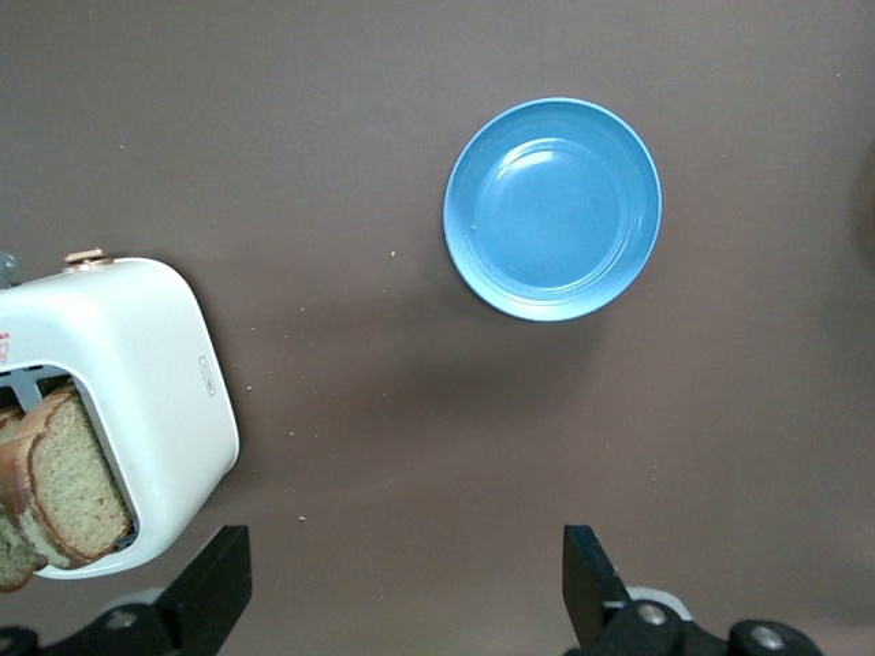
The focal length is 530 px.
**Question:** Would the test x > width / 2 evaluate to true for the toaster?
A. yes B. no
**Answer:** B

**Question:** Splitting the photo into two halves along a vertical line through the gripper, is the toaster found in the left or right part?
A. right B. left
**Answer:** B

